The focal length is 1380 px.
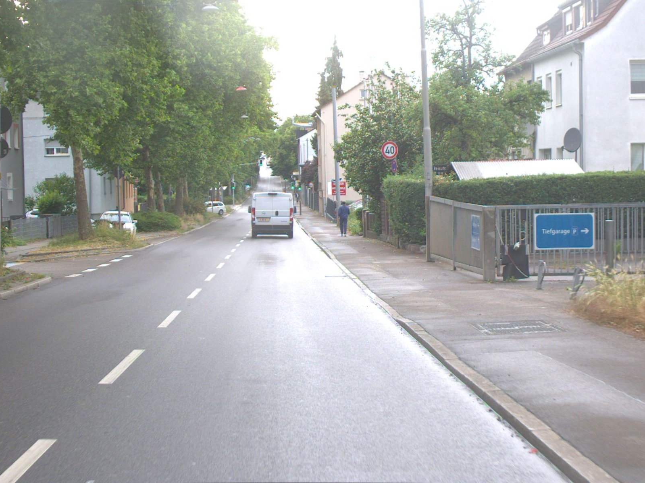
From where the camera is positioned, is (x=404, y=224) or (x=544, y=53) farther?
(x=544, y=53)

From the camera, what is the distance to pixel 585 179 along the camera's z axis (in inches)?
1617

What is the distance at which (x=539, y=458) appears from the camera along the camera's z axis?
8851mm

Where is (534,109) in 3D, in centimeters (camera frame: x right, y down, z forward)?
(760, -471, 4961)

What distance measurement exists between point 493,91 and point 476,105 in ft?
3.80

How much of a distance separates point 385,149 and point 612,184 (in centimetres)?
1500

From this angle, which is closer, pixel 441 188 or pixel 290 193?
pixel 441 188

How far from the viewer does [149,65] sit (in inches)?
1835

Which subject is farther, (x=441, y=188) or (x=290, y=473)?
(x=441, y=188)

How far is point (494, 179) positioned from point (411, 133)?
44.5 ft

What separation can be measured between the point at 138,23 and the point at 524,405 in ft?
125

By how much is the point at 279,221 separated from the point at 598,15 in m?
20.9

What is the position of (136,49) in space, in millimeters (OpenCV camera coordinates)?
(-6089, -6245, 44985)

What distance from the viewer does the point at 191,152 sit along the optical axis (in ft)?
253

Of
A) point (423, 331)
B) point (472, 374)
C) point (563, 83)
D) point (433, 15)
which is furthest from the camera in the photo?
point (563, 83)

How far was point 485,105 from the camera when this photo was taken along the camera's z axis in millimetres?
45929

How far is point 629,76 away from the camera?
47772 millimetres

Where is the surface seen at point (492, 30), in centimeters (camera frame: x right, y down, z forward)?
(609, -752, 4951)

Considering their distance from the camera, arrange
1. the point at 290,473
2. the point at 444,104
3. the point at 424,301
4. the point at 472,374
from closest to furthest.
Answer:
the point at 290,473, the point at 472,374, the point at 424,301, the point at 444,104

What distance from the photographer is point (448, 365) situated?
1423cm

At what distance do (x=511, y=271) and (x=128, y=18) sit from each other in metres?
23.3

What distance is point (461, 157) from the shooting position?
151 ft

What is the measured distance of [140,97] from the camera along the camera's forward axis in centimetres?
5307
